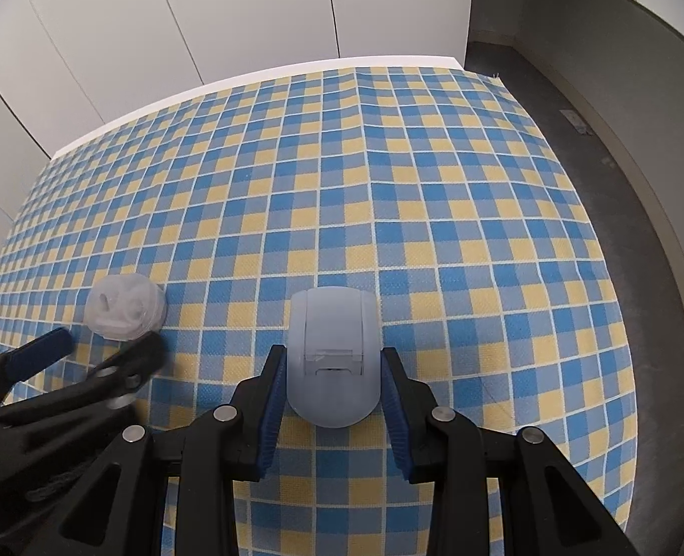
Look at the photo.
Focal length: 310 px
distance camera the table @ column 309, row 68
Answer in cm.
29.6 cm
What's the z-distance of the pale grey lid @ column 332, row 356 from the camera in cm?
10.6 cm
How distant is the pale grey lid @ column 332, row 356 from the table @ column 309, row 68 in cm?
33.0 cm
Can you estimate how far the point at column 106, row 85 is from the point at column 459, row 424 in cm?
128.5 cm
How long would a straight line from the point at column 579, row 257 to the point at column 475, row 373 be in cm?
12.0 cm
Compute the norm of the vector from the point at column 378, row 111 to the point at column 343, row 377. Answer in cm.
23.7 cm
